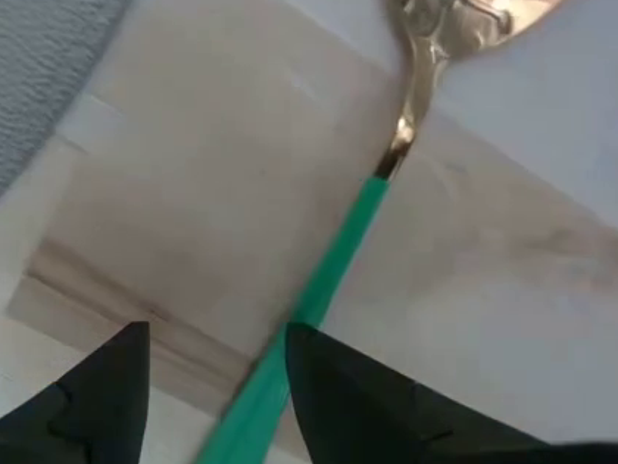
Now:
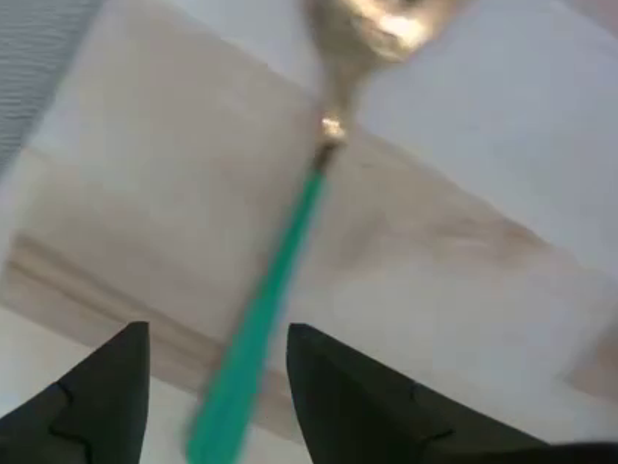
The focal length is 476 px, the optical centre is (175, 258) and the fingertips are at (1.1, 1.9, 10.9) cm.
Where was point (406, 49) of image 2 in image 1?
[509, 32]
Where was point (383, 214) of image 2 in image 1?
[465, 226]
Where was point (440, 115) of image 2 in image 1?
[540, 113]
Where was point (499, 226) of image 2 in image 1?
[606, 241]
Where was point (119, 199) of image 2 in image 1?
[157, 200]
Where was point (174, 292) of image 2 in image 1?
[208, 304]
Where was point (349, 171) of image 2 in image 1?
[431, 172]
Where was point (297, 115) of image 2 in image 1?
[373, 106]
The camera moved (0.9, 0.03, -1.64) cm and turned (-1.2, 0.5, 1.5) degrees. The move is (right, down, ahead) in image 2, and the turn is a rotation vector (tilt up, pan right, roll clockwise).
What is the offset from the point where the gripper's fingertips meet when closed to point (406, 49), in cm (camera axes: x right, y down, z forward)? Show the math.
Same point in image 1: (509, 32)
Lens distortion: small
With the camera's turn undone = (509, 32) rotated by (1.2, -0.5, -1.5) degrees = (500, 12)
Parallax in x = 500 − 406 = 94 px
Pixels from centre = 500 − 175 = 325 px
Depth = (focal length × move right − pixels from centre × move ahead) ÷ parallax = (476 × 0.9 − 325 × (-1.64)) ÷ 94 = (428.4 − (-533)) ÷ 94 = 961.4 ÷ 94 = 10.2 cm
Right of the camera = (x − centre x) × depth ÷ focal length = (406 − 175) × 10.2 ÷ 476 = 4.9 cm
Down from the camera = (y − centre y) × depth ÷ focal length = (49 − 258) × 10.2 ÷ 476 = -4.5 cm
From the fingertips = (right, down, depth) − fingertips = (4.9, -4.5, 10.2) − (1.1, 1.9, 10.9) = (3.8, -6.4, -0.7) cm
Between the fingers? no
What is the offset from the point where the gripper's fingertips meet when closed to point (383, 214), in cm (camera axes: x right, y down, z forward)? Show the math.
Same point in image 1: (465, 226)
Lens distortion: small
With the camera's turn undone = (465, 226) rotated by (1.2, -0.5, -1.5) degrees = (459, 209)
Parallax in x = 459 − 383 = 76 px
Pixels from centre = 459 − 175 = 284 px
Depth = (focal length × move right − pixels from centre × move ahead) ÷ parallax = (476 × 0.9 − 284 × (-1.64)) ÷ 76 = (428.4 − (-465.76)) ÷ 76 = 894.16 ÷ 76 = 11.8 cm
Right of the camera = (x − centre x) × depth ÷ focal length = (383 − 175) × 11.8 ÷ 476 = 5.2 cm
Down from the camera = (y − centre y) × depth ÷ focal length = (214 − 258) × 11.8 ÷ 476 = -1.1 cm
From the fingertips = (right, down, depth) − fingertips = (5.2, -1.1, 11.8) − (1.1, 1.9, 10.9) = (4.1, -3.0, 0.9) cm
Between the fingers? no
